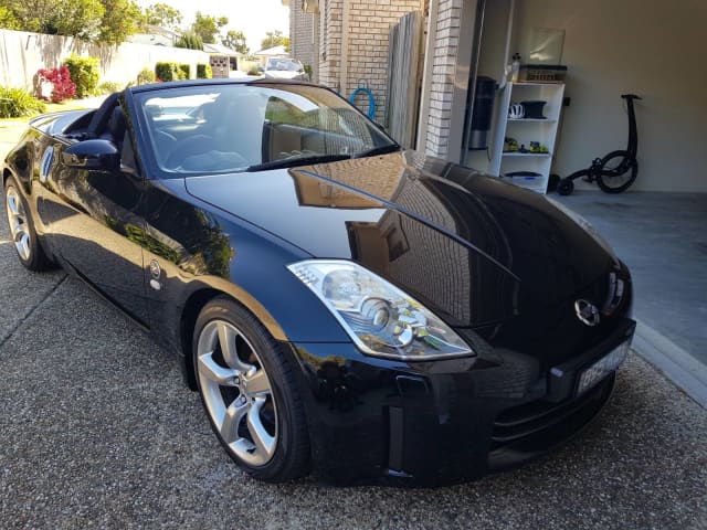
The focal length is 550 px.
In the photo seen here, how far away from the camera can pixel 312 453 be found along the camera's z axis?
5.67 feet

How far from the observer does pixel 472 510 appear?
6.05ft

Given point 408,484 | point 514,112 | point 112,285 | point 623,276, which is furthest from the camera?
point 514,112

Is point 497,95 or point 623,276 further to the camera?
point 497,95

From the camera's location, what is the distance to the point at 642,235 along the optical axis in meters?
4.89

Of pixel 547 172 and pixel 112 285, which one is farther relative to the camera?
pixel 547 172

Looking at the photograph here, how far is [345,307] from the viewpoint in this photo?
5.41 ft

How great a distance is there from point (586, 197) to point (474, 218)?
193 inches

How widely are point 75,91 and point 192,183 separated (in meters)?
19.8

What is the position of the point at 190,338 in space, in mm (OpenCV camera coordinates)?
(-659, 297, 2205)

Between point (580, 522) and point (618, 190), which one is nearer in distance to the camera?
point (580, 522)

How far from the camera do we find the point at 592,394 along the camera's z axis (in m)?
1.98

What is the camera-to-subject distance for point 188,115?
2.81 meters

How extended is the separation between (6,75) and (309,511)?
17845 mm

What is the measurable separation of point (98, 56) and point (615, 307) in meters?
24.9

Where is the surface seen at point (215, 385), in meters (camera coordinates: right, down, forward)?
(-0.54, 0.48, 2.14)

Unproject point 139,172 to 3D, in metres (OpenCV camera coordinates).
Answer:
(-0.96, -0.41, 2.45)

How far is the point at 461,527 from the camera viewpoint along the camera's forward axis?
1775mm

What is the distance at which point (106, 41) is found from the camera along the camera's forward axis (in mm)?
22797

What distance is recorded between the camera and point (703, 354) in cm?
279

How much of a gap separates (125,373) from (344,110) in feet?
6.41

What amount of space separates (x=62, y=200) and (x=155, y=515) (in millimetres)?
1967

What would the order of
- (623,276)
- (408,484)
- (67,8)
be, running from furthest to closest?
(67,8), (623,276), (408,484)
